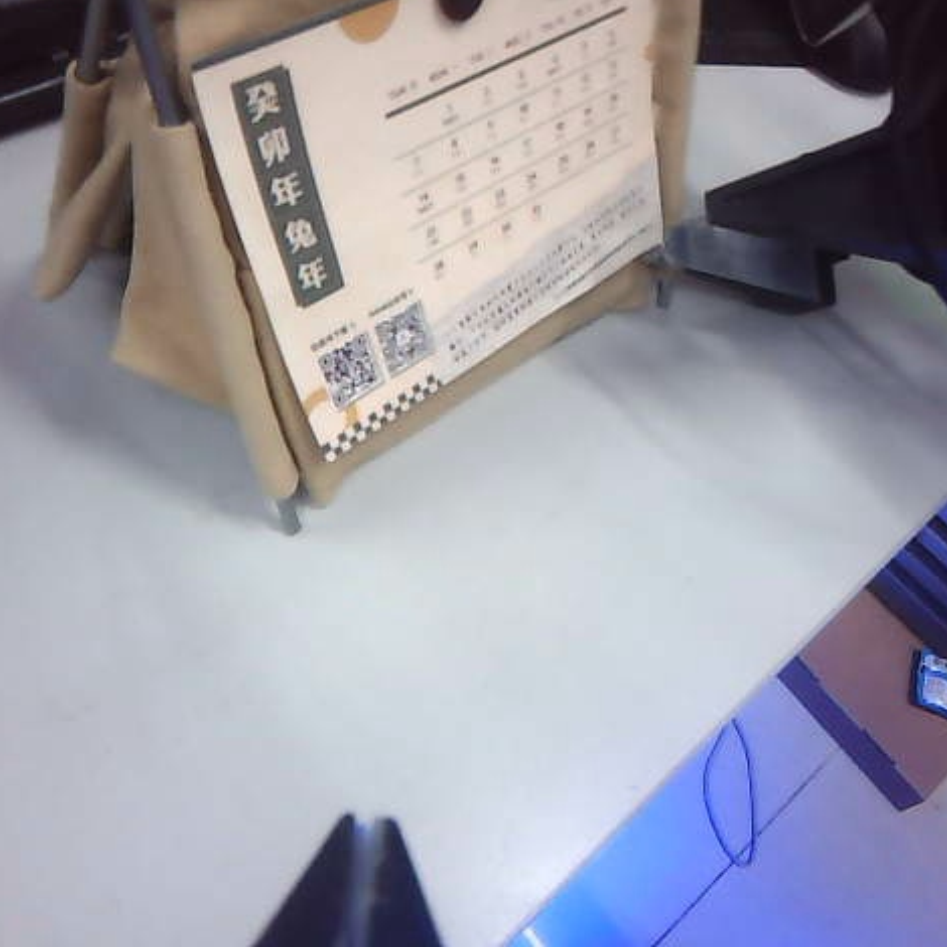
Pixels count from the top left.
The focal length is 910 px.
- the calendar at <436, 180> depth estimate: 25.9 centimeters.
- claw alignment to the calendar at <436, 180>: Right: 0.2 centimeters, up: 2.4 centimeters.
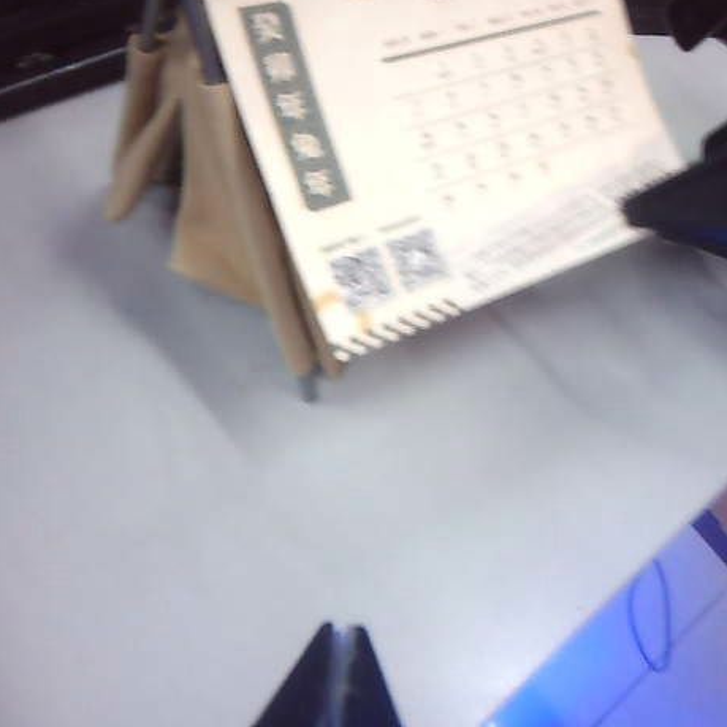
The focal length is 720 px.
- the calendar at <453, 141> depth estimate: 25.9 centimeters.
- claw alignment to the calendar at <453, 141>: Right: 2.2 centimeters, up: 1.9 centimeters.
